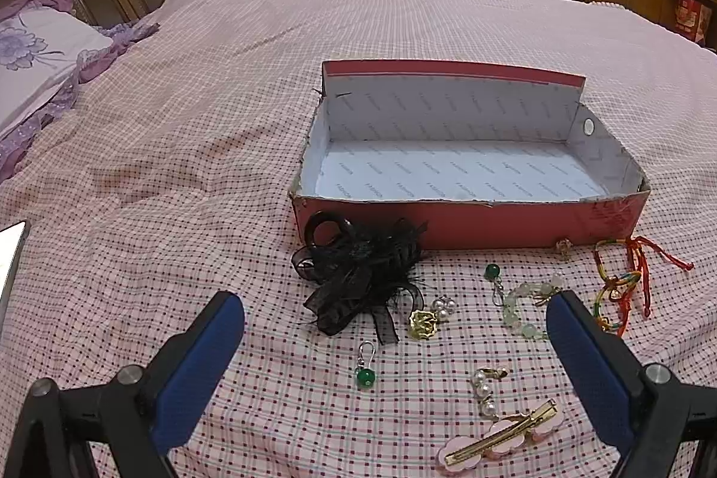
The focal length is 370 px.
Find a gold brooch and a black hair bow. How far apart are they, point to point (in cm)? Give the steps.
Gold brooch: pixel (425, 323), depth ≈ 20.8 cm
Black hair bow: pixel (358, 274), depth ≈ 20.3 cm
Offset in the image plane ≈ 4.9 cm
Depth offset = 20.8 − 20.3 = 0.5 cm
Straight-line distance = √(offset in the image plane² + depth offset²) = √(4.9² + 0.5²) = 4.9 cm
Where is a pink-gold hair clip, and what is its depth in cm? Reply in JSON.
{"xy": [502, 437], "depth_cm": 14.1}
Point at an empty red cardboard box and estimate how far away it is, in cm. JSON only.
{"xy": [457, 224], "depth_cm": 24.1}
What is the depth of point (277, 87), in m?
0.46
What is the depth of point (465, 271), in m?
0.24
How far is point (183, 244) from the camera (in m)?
0.25
